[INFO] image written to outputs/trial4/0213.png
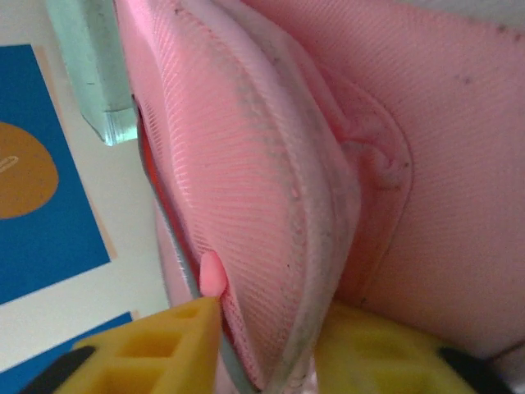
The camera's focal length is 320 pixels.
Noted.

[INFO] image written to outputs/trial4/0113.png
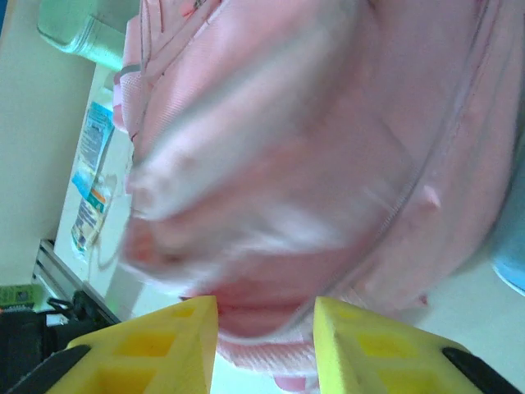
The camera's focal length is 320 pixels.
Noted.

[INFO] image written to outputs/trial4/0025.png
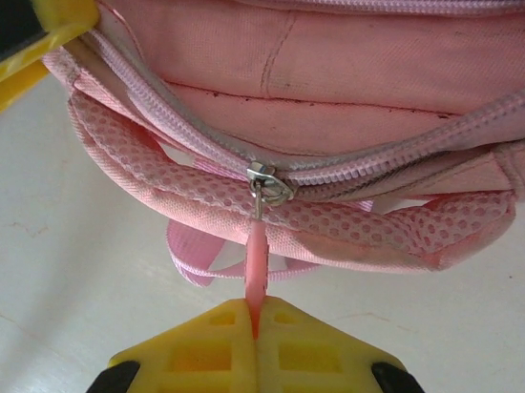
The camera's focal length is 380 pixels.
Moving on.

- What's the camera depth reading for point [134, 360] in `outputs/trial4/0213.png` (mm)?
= 60
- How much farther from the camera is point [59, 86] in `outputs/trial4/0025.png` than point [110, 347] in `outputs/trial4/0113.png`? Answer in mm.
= 121
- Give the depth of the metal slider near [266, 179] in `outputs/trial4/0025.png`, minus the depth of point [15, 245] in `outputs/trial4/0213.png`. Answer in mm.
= -461
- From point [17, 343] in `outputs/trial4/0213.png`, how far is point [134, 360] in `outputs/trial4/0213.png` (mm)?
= 713
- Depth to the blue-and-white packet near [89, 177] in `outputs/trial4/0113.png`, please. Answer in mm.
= 523
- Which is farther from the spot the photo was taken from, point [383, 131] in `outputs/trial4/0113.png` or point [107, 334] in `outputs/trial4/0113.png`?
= point [383, 131] in `outputs/trial4/0113.png`
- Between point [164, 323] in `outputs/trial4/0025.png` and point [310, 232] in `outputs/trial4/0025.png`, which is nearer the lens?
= point [310, 232] in `outputs/trial4/0025.png`
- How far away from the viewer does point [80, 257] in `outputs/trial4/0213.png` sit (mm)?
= 621
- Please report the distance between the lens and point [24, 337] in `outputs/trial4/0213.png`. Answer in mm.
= 588
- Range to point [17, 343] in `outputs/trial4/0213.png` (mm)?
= 584
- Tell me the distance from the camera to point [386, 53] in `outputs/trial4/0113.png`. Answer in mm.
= 166
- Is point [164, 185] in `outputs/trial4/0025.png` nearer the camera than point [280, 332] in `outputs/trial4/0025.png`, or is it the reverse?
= point [280, 332] in `outputs/trial4/0025.png`
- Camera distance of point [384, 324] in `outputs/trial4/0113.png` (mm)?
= 74
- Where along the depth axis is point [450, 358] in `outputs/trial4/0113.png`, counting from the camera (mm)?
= 60
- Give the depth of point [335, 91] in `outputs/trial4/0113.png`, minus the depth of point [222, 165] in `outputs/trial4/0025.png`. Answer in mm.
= 65
